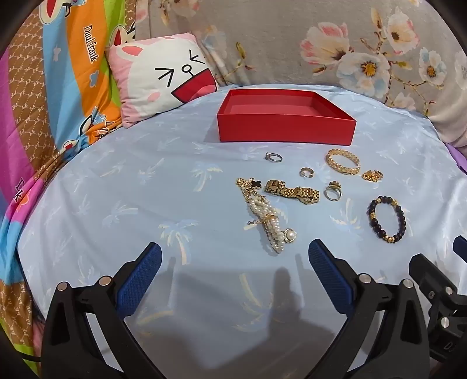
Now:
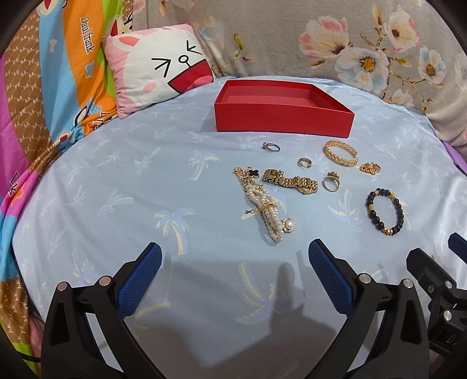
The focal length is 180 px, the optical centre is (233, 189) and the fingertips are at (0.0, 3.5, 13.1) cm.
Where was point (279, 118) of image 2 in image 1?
[281, 127]
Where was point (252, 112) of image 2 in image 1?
[254, 123]
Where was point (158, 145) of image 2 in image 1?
[162, 155]
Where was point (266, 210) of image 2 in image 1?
[267, 221]
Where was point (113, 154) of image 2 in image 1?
[117, 165]
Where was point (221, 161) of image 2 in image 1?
[223, 172]
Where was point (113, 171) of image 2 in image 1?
[117, 181]
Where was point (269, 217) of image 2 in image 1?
[270, 228]
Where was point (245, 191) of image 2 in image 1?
[247, 202]
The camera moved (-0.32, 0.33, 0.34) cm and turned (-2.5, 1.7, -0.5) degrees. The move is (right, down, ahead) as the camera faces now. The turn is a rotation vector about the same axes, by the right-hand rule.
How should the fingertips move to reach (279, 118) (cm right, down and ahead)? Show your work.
In image 1: (281, 127)
Lens distortion: small
Without the rotation = (281, 127) rotated by (2.5, -1.7, 0.5) degrees = (277, 119)
Parallax in x = 277 - 279 = -2 px, too small to triangulate
Depth ≈ 26.3 cm
Right of the camera ≈ 7.3 cm
Down from the camera ≈ -11.3 cm
Offset = (right, down, depth) - fingertips = (7.3, -11.3, 26.3) - (0.0, 3.5, 13.1) = (7.3, -14.8, 13.2) cm
Between the fingers? no
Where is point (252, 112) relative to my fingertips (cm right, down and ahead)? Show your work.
In image 1: (254, 123)
Lens distortion: small
Without the rotation = (254, 123) rotated by (2.5, -1.7, 0.5) degrees = (250, 114)
Parallax in x = 250 - 252 = -2 px, too small to triangulate
Depth ≈ 26.0 cm
Right of the camera ≈ 2.9 cm
Down from the camera ≈ -11.9 cm
Offset = (right, down, depth) - fingertips = (2.9, -11.9, 26.0) - (0.0, 3.5, 13.1) = (2.9, -15.4, 12.9) cm
Between the fingers? no
